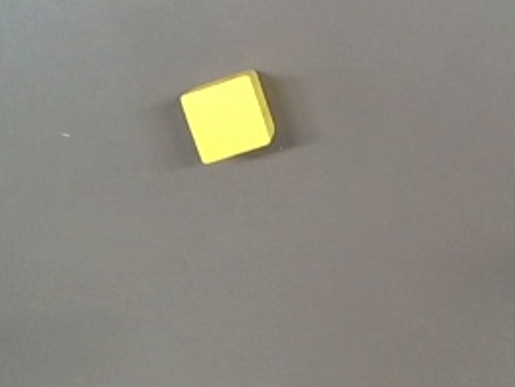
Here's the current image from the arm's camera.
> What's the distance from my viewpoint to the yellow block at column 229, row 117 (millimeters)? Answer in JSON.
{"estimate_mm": 510}
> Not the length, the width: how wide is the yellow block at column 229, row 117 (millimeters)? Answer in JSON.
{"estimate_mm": 57}
